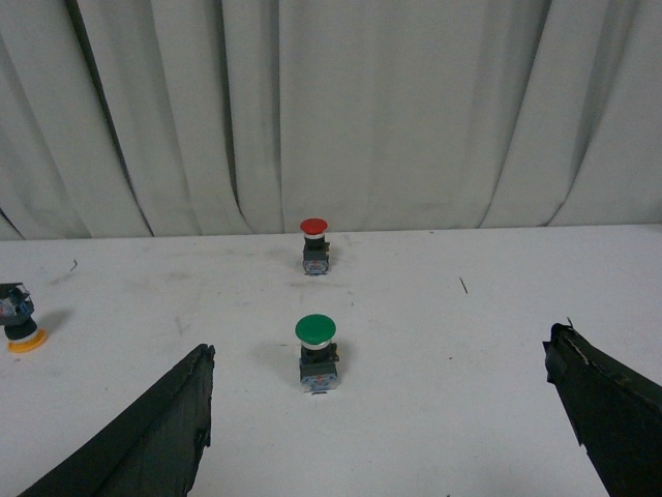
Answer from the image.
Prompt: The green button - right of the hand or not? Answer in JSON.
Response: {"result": false}

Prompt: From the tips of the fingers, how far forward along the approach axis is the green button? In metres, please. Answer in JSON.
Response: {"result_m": 0.218}

